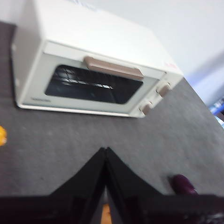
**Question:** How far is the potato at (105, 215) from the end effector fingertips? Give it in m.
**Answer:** The straight-line distance between the gripper tips and the potato at (105, 215) is 0.306 m.

